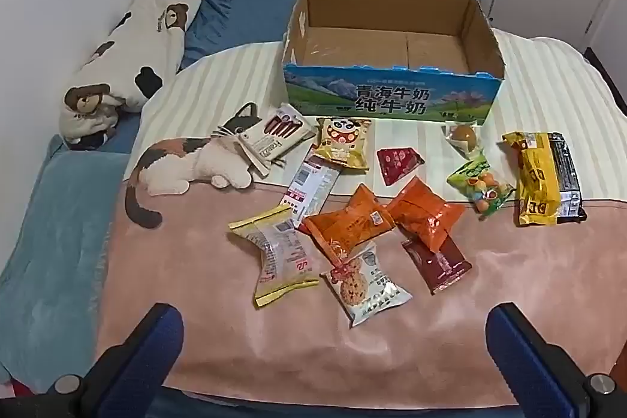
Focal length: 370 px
(1) What's the depth of the yellow chip bag seen at x=548, y=189 in this frame? No need to be exact.
Solution: Maybe 47 centimetres.
(2) How wide does the orange bag seen at x=419, y=210 measure? No need to be exact.
Solution: Roughly 9 centimetres.
(3) camera to the orange bag seen at x=419, y=210 distance pls
No need to be exact.
Solution: Around 49 centimetres.
(4) distance the yellow chip bag seen at x=548, y=189 and the orange bag seen at x=419, y=210
No need to be exact.
Solution: Somewhere around 20 centimetres.
